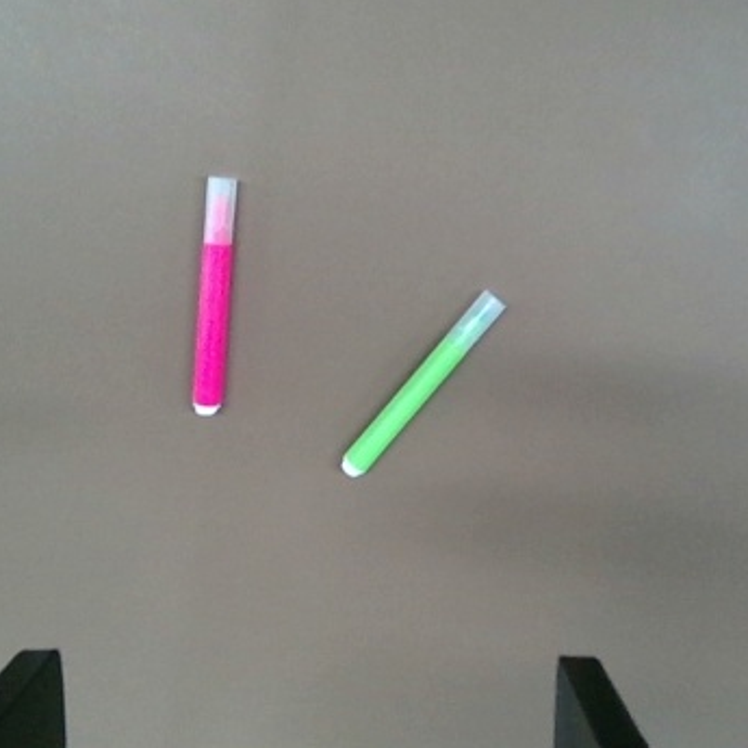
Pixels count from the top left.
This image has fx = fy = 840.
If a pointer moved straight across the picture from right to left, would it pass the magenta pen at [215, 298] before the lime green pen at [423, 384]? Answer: no
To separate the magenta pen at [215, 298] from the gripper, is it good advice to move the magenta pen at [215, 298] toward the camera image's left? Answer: yes
